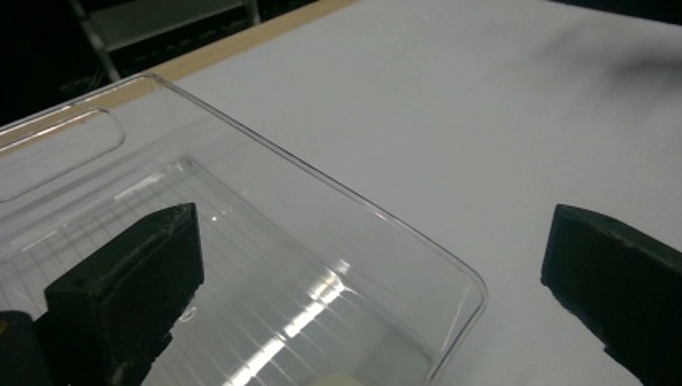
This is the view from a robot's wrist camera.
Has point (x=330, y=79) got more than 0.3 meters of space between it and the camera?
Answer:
Yes
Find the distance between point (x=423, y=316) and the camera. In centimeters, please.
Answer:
Its depth is about 20.7 centimeters.
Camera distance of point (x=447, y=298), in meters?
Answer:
0.214 meters from the camera.
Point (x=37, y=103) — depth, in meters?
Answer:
Roughly 1.125 meters.
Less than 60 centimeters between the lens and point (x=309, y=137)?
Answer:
Yes
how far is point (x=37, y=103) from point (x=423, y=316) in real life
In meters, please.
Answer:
1.431 meters or so.
